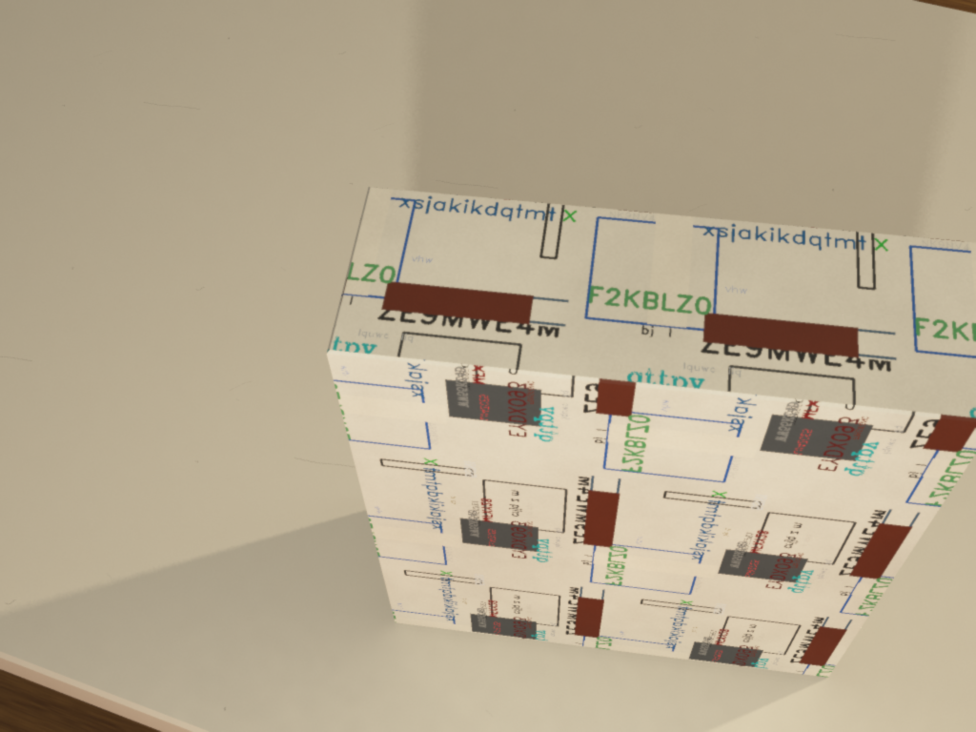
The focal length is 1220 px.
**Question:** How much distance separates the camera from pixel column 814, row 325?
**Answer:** 33.4 centimetres

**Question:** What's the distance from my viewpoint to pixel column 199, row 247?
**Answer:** 62.1 centimetres

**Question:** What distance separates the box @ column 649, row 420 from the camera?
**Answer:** 34.1 centimetres

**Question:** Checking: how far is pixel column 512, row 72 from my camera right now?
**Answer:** 68.1 centimetres

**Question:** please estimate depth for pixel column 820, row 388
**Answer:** 32.4 centimetres

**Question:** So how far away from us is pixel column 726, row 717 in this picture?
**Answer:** 48.6 centimetres

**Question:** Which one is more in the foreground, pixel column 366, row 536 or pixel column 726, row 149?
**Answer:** pixel column 366, row 536

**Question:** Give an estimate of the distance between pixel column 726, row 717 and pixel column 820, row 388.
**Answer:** 21.1 centimetres

